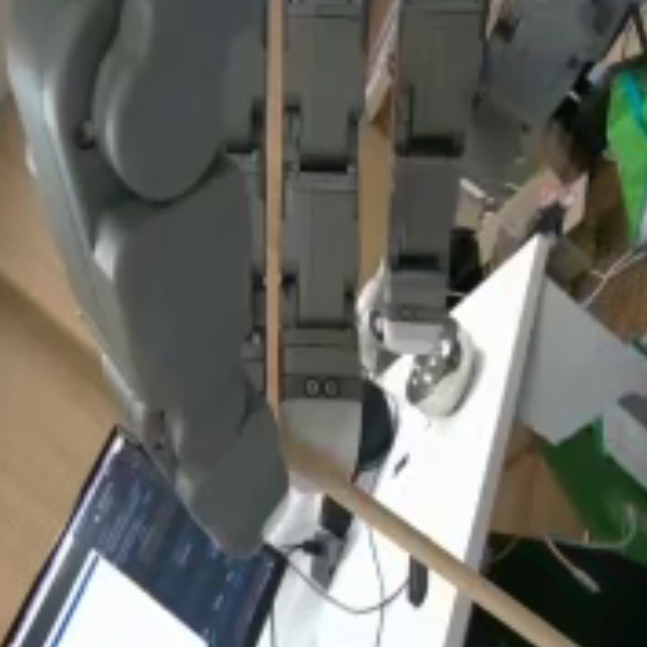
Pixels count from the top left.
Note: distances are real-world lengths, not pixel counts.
[INFO] dist pixel (425, 590) to pixel (312, 550): 0.379 m
[INFO] viewer distance to pixel (583, 575): 0.688 m
[INFO] pixel (312, 550) depth estimate: 0.895 m
